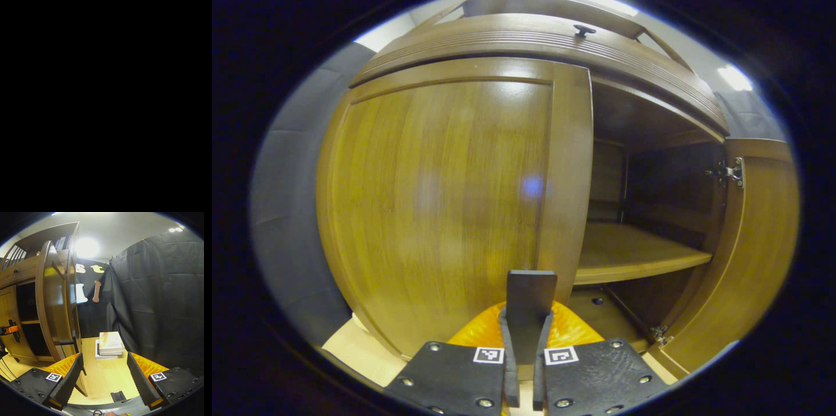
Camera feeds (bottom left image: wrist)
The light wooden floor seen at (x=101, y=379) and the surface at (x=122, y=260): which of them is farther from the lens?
The surface at (x=122, y=260) sits farther back.

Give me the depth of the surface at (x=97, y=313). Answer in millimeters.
I'd estimate 1145 millimeters.

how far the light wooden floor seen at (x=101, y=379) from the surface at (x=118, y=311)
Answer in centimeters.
Estimated: 92.6 centimeters.

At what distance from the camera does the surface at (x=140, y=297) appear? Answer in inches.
31.4 inches from the camera.

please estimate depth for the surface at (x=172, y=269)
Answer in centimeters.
It's roughly 41.3 centimeters from the lens.

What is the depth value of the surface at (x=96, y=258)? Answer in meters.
1.374 meters or so.

